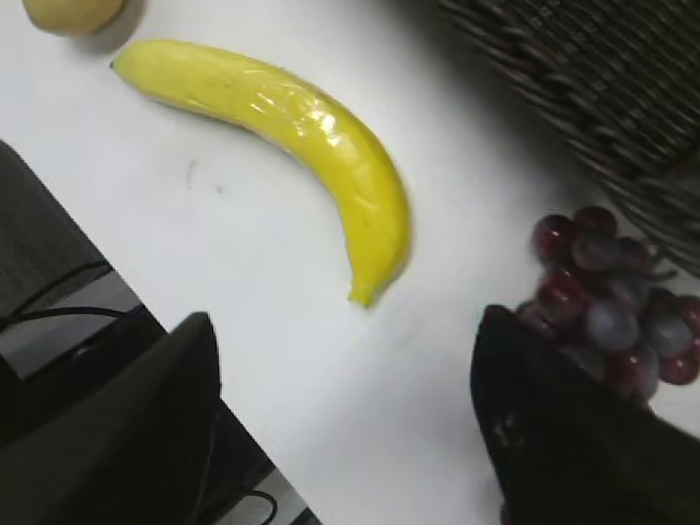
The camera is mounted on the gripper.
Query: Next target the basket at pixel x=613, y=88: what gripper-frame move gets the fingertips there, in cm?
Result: Right 12.0 cm, then up 3.7 cm, then forward 14.2 cm.
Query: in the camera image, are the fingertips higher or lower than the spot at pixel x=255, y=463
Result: Higher.
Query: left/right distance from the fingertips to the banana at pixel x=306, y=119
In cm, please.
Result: Left 1.5 cm.
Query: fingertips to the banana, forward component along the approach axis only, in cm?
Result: 14.2 cm.
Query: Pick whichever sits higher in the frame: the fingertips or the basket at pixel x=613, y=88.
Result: The basket at pixel x=613, y=88.
